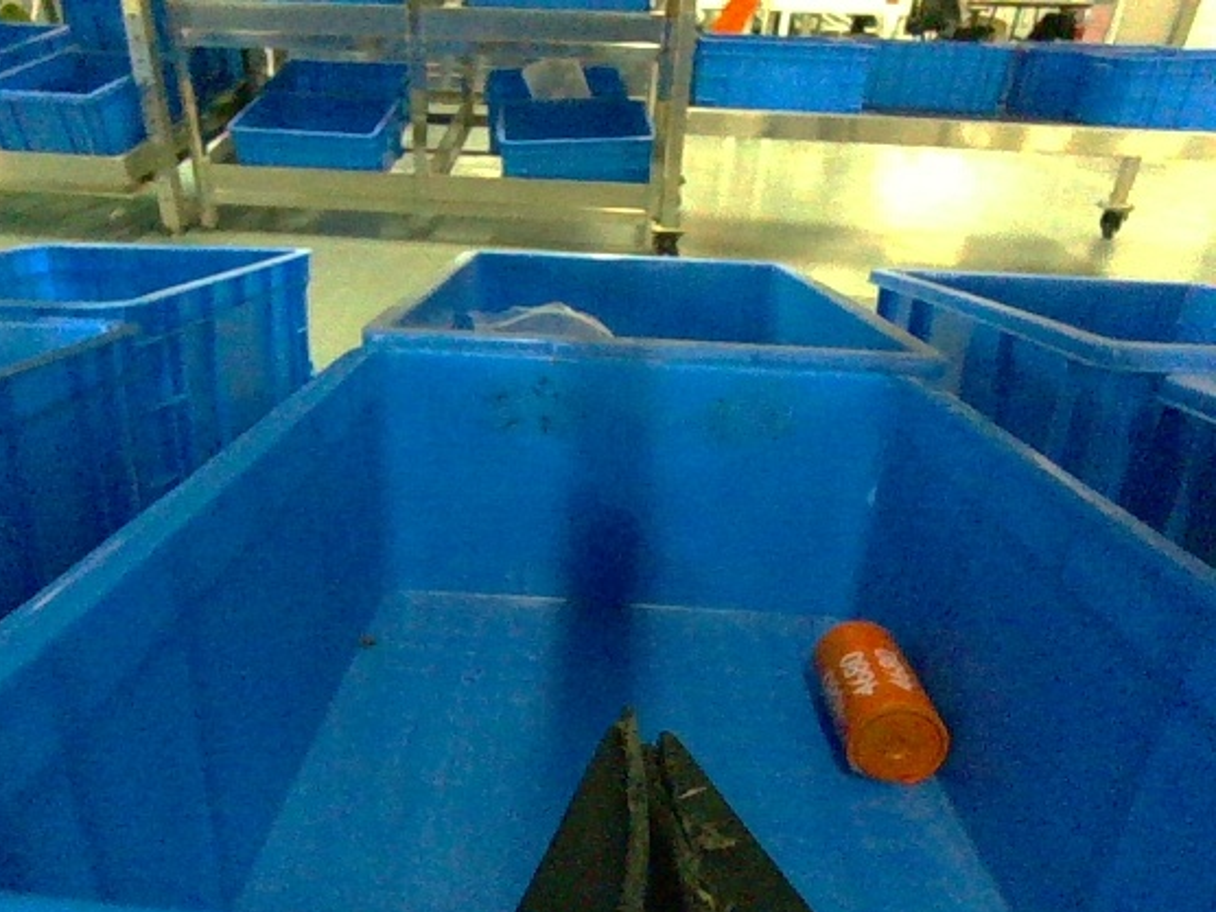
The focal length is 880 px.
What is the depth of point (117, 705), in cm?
23.2
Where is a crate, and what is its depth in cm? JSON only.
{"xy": [125, 659], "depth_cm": 23.6}
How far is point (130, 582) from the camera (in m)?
0.234
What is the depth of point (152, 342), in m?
0.619
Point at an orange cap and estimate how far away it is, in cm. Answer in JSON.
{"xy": [882, 700], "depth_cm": 40.8}
